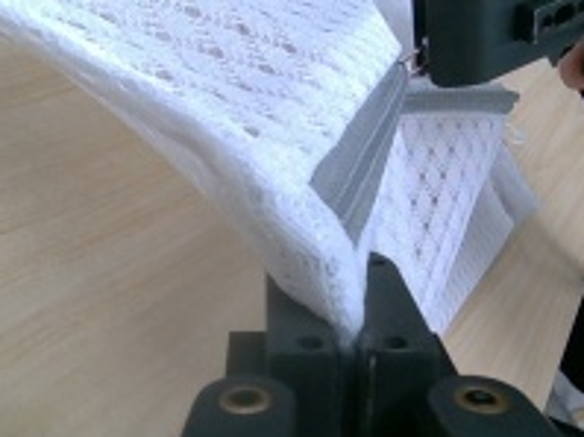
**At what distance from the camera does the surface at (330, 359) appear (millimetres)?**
That's 80 millimetres.

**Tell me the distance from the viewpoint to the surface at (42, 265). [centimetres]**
Somewhere near 14 centimetres.

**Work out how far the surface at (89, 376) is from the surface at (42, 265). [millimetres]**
Best guess: 27 millimetres.

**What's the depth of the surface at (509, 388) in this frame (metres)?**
Its depth is about 0.07 metres.

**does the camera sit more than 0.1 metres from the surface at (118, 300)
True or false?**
True

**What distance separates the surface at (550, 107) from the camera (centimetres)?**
47 centimetres from the camera.

